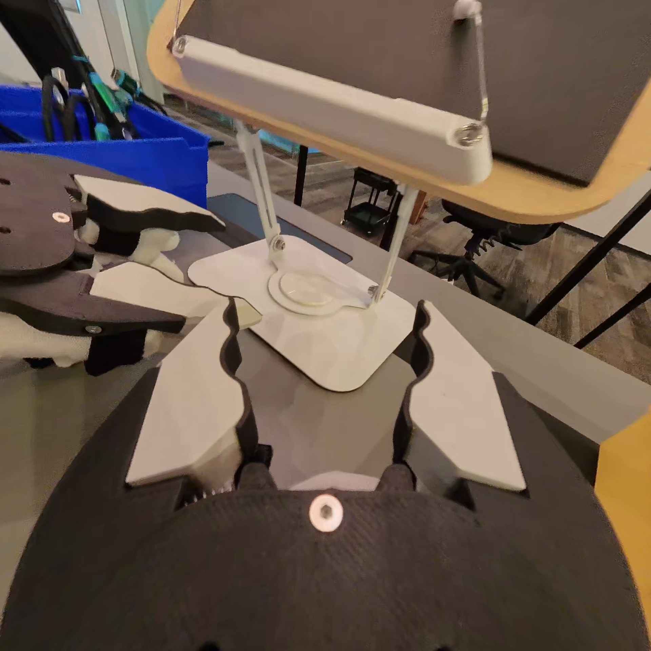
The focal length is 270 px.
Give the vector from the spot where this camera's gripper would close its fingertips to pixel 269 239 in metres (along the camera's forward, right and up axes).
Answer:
(0.169, -0.066, 0.086)

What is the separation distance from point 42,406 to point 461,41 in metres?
0.33

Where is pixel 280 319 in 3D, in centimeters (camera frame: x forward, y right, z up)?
(26.5, -4.4, 0.5)

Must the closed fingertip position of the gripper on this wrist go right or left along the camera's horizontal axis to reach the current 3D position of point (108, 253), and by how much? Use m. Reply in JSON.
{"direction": "left", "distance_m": 0.144}

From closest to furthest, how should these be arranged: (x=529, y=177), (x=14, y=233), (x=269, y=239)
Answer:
1. (x=14, y=233)
2. (x=529, y=177)
3. (x=269, y=239)

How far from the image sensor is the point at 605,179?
0.421ft

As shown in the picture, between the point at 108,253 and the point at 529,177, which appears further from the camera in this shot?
the point at 108,253

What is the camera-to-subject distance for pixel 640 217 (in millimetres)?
1178

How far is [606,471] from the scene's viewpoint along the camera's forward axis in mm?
201

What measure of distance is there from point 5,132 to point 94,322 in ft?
1.13

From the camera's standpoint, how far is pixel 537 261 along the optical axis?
8.031 ft

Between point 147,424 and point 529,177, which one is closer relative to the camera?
point 147,424

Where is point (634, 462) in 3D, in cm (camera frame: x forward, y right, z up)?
(18.1, 20.5, -9.1)

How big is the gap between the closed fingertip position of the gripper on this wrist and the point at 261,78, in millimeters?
131

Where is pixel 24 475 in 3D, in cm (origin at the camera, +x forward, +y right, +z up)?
(14.8, -16.3, -8.1)

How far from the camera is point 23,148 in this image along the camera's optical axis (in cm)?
20.5

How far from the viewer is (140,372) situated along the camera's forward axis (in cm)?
20.4

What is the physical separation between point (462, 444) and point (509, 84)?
181 millimetres

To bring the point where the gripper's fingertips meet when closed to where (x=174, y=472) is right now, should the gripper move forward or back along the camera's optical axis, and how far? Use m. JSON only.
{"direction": "back", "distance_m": 0.093}

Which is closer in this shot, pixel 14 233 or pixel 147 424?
pixel 147 424

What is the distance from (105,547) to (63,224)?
0.14m

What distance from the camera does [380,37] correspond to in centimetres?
16.2

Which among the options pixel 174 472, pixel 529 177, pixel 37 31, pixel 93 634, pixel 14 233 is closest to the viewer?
pixel 93 634

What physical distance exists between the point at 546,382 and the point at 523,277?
7.708ft

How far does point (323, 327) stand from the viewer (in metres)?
0.27

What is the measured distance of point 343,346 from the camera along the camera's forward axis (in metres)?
0.26

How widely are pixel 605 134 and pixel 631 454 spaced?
20.4 cm
